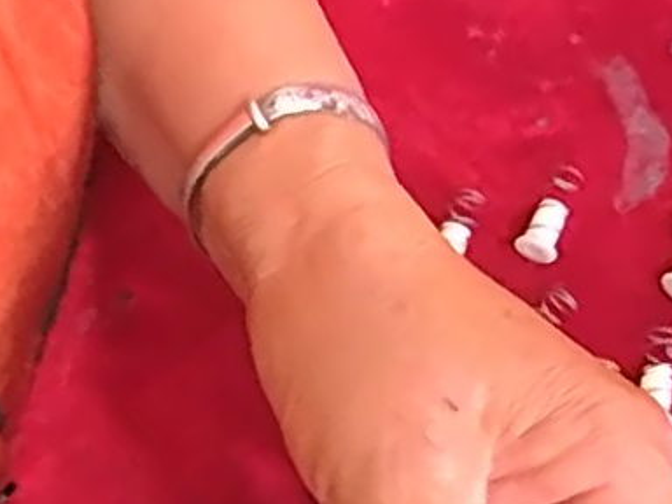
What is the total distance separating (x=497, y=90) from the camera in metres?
0.31

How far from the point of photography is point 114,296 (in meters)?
0.28

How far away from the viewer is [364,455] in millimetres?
181

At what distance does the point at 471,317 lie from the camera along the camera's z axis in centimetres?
19.4

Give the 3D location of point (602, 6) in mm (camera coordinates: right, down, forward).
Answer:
(77, -71, 317)

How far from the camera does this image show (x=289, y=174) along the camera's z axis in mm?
216

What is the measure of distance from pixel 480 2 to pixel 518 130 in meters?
0.04

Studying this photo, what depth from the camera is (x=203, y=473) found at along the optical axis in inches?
10.66

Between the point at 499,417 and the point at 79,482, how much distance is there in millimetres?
136

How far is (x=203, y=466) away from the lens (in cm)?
27.1

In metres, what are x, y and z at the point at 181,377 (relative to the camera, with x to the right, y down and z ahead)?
(-0.041, 0.033, 0.276)

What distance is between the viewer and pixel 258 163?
22.0 centimetres

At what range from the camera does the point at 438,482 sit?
180mm

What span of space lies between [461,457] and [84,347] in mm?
137

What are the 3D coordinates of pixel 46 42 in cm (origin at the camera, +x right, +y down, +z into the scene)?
(-5.9, -4.2, 21.9)
